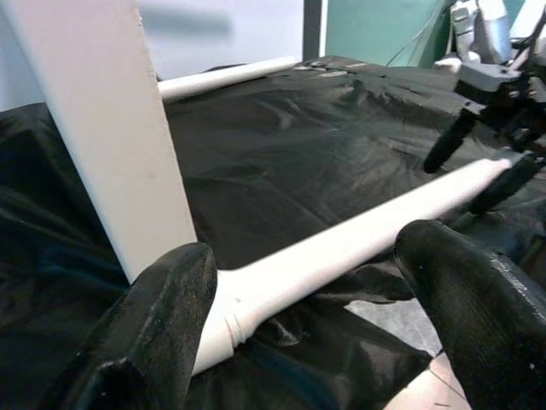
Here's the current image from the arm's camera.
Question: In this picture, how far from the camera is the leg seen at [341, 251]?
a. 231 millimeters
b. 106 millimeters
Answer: a

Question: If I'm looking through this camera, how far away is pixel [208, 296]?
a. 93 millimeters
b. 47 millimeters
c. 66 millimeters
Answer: a

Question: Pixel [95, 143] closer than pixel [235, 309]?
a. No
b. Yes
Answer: b

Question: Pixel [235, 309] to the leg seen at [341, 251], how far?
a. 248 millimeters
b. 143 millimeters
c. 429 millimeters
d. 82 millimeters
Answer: d

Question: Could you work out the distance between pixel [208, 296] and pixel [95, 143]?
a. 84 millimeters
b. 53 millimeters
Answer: a

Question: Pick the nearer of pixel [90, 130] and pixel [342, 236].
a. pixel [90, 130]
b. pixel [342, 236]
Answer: a

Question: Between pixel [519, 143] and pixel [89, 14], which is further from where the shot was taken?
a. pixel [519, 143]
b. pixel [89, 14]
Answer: a

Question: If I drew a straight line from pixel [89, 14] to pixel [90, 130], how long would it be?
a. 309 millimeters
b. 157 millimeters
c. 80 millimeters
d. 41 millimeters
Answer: d

